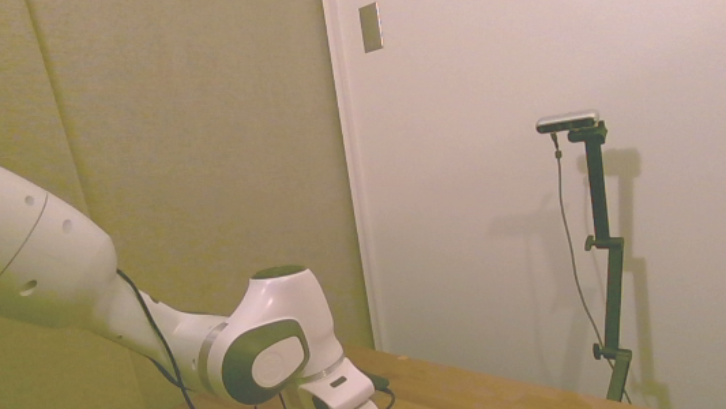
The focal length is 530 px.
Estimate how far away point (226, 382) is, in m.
0.560
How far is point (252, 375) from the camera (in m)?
0.565
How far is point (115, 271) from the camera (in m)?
0.485
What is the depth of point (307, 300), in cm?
63.2
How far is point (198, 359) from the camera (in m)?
0.589
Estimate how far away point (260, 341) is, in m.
0.571
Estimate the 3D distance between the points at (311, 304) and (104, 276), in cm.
23.3
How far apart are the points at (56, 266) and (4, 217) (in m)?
0.049
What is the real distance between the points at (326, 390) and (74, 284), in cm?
30.4
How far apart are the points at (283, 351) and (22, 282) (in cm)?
25.5
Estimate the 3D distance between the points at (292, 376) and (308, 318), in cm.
7.3
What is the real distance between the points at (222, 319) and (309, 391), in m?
0.135
